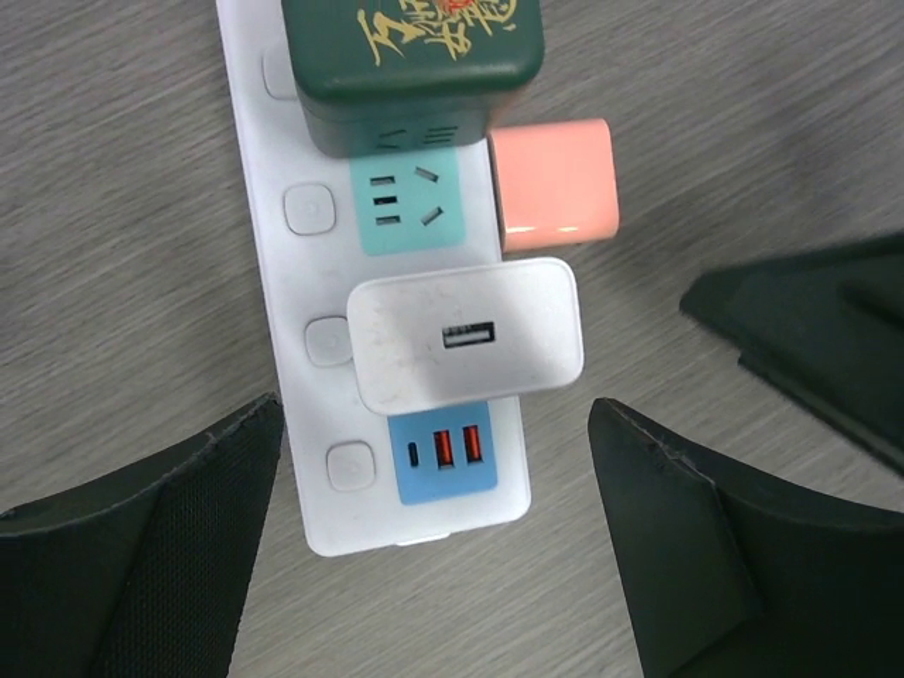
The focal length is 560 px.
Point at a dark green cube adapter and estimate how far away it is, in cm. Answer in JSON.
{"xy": [393, 74], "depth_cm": 11.6}
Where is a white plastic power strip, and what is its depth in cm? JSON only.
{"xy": [312, 257], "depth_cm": 17.4}
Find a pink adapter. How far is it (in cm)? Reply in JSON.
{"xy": [557, 197], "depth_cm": 18.6}
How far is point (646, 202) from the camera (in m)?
0.220
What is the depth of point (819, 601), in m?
0.062
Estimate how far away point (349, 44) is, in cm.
11.4
